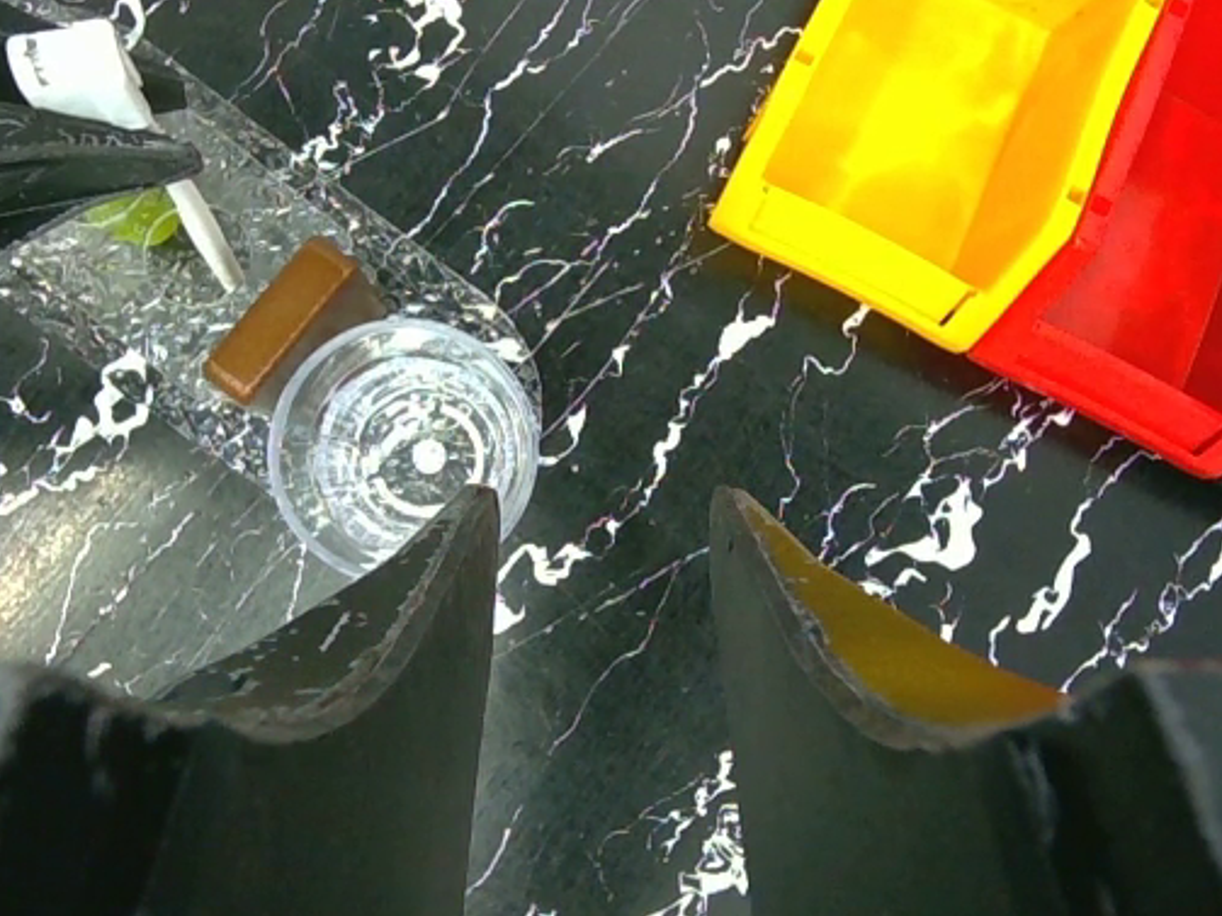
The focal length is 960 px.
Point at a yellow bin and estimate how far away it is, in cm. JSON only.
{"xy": [914, 173], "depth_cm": 42.8}
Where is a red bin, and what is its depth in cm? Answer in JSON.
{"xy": [1201, 314], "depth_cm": 43.5}
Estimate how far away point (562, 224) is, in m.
0.408
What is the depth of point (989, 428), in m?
0.419
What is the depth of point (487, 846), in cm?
37.6
